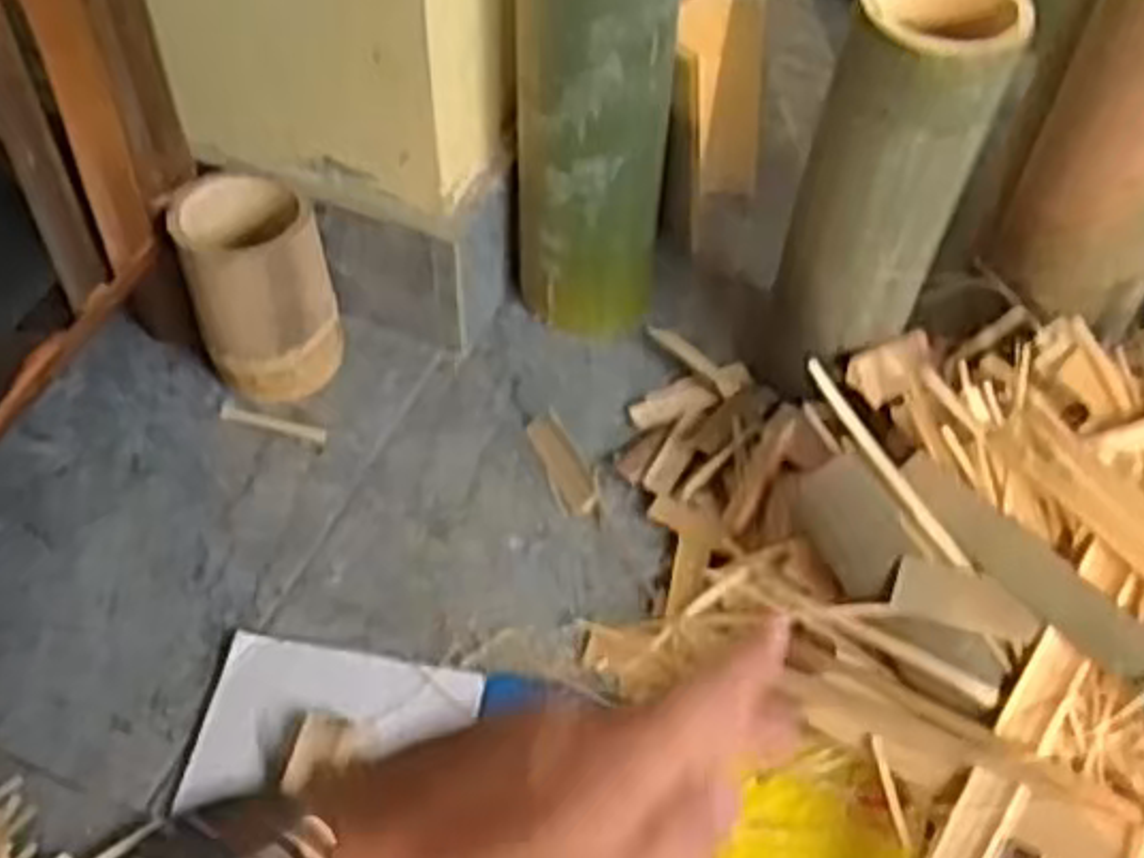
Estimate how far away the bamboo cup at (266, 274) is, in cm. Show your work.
Edges: (223, 170), (297, 403)
Real span ≈ 15.5 cm
Span in the image = √((297 − 223)² + (403 − 170)²) = 244 px
Focal length ≈ 1350 px
Depth = focal length × real span / span in the image = 1350 × 15.5 / 244 = 85.8 cm
